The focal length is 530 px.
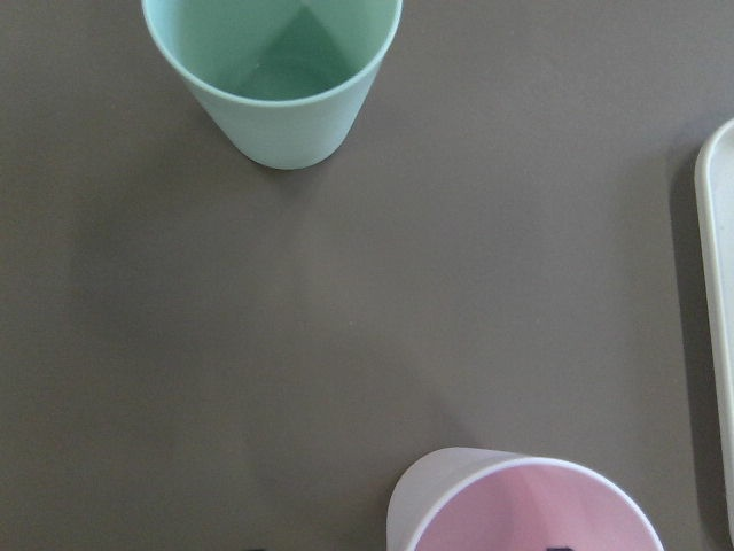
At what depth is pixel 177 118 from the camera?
23.3 cm

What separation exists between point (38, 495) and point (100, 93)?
16.7 cm

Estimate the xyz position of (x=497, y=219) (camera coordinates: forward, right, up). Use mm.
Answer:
(241, 59, 27)

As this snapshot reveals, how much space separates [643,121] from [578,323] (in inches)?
4.12

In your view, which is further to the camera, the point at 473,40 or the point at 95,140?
the point at 473,40

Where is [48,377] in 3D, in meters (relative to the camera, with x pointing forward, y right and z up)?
(0.212, -0.127, -0.039)

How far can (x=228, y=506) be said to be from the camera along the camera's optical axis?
212 millimetres

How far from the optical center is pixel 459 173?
0.796ft

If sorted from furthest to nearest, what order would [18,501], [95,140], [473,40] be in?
[473,40]
[95,140]
[18,501]

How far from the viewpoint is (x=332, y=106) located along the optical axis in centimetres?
16.8

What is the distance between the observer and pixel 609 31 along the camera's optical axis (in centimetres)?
26.2

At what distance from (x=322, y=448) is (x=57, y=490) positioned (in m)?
0.10

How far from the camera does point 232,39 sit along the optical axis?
0.22 metres

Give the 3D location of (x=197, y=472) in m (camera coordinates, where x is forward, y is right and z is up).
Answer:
(0.213, -0.068, -0.077)

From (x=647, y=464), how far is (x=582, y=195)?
122 millimetres

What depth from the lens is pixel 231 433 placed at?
216 mm

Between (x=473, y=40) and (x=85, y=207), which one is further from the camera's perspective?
(x=473, y=40)

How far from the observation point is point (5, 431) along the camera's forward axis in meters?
0.21

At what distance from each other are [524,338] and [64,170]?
0.688ft

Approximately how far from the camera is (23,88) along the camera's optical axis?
22.8cm

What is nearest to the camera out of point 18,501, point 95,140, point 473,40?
point 18,501

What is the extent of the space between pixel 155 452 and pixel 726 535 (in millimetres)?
246

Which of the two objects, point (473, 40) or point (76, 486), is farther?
point (473, 40)
